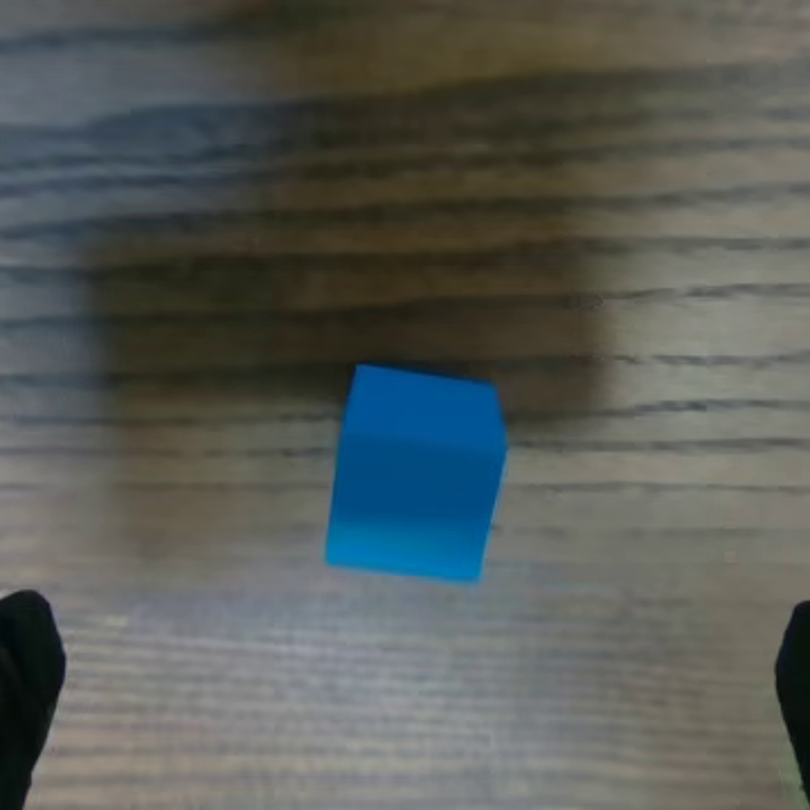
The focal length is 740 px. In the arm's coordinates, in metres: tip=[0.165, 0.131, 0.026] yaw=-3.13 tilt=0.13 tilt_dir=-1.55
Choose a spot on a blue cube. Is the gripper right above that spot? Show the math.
Blue cube: at (417, 475)
Where the gripper would land: (418, 574)
Gap right in the image ≈ -0.001 m
Gap up in the image ≈ 0.015 m
Image right, in the arm's axes = (cos(yaw), sin(yaw)) = (cos(-3.13), sin(-3.13)) = (-1.000, -0.012)
Image up, in the arm's axes = (-sin(yaw), cos(yaw)) = (0.012, -1.000)
Move = gap right × image right + gap up × image up = -0.001 × (-1.000, -0.012) + 0.015 × (0.012, -1.000) = (0.001, -0.015) m
Goal = tip + move = (0.165, 0.131) + (0.001, -0.015) = (0.166, 0.116) m
Distance to move = √(0.001² + (-0.015)²) = 0.015 m
Lined up (within 0.02 m)? 0.015 < 0.02, so yes
